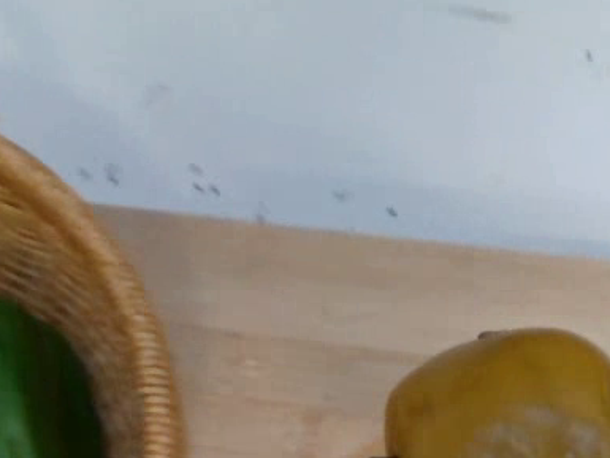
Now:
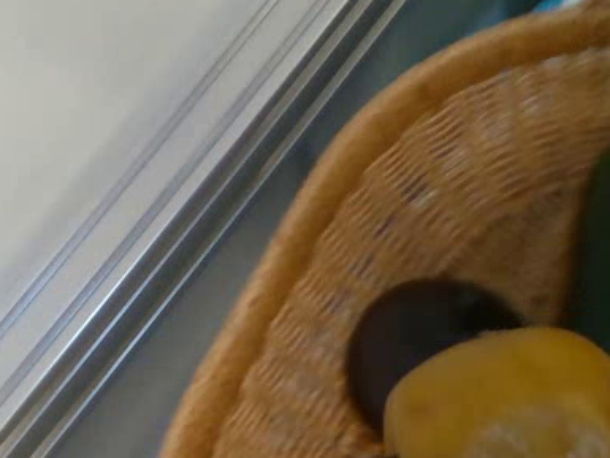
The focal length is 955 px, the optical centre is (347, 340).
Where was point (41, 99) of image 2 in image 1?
out of view
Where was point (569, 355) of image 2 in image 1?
moved
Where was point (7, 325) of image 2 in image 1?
out of view
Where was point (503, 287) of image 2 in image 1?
out of view
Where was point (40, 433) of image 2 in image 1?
out of view
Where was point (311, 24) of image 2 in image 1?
out of view
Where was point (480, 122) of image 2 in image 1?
out of view
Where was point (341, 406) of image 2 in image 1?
out of view
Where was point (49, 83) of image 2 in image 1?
out of view
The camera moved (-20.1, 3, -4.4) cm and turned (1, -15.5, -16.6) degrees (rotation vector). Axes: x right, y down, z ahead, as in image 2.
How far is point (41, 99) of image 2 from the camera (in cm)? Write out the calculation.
Match in image 1: out of view, so can't triangulate
Depth ≈ 57.9 cm
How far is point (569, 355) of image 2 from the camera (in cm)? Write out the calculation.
Match in image 1: it moved, so can't triangulate
Depth ≈ 18.1 cm
